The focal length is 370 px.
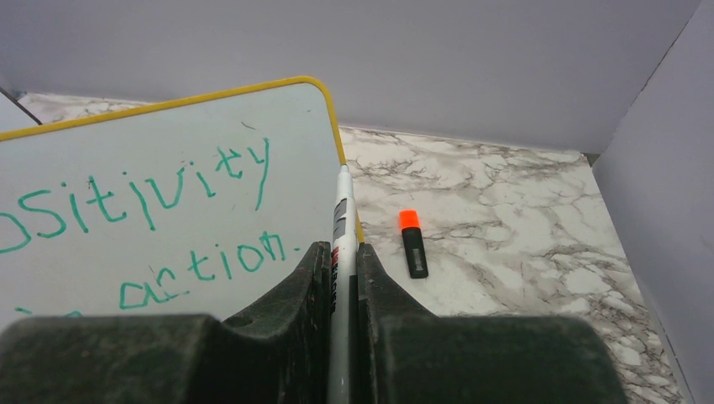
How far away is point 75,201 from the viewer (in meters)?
0.289

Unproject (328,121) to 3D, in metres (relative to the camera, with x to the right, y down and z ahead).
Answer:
(-0.030, -0.078, 0.344)

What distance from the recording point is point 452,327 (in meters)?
0.033

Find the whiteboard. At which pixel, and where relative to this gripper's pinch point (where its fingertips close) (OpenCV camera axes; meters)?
[286, 160], offset (-0.063, -0.060, 0.188)

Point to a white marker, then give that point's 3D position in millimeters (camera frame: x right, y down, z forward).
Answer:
(341, 215), at (-8, 5, 159)

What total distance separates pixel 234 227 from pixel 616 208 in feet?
1.970

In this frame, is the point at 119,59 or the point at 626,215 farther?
the point at 119,59

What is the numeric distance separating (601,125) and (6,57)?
113.1cm

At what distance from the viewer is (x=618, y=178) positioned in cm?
60.4

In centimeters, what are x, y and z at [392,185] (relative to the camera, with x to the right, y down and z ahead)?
(5.3, -3.1, 58.8)

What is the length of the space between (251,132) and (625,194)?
587mm

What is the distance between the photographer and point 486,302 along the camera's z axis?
1.492 ft

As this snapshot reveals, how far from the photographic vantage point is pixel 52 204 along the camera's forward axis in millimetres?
284

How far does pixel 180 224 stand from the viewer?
1.038ft

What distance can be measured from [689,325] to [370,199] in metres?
0.430

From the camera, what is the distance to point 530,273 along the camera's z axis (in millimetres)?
484

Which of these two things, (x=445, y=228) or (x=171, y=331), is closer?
(x=171, y=331)

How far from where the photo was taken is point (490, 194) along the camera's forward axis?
582 mm

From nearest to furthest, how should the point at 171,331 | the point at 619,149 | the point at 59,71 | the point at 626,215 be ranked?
the point at 171,331 < the point at 626,215 < the point at 619,149 < the point at 59,71
